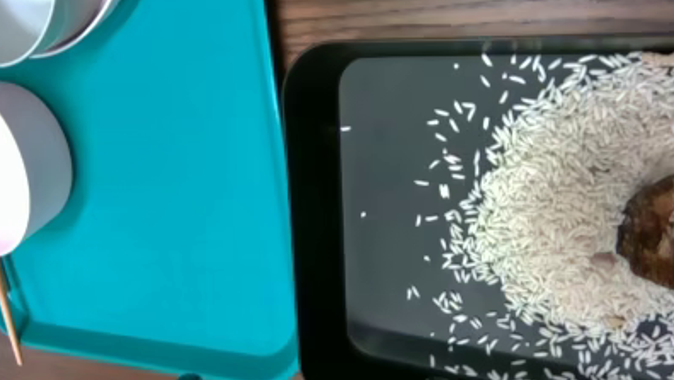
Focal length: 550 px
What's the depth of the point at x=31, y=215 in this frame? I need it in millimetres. 333 millimetres.
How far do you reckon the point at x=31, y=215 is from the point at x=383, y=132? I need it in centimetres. 22.5 centimetres.
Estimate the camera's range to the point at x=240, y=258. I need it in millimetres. 334 millimetres.
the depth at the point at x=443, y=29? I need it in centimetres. 25.3 centimetres.
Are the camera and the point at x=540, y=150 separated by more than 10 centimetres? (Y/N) Y.
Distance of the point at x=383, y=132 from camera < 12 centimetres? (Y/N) N.
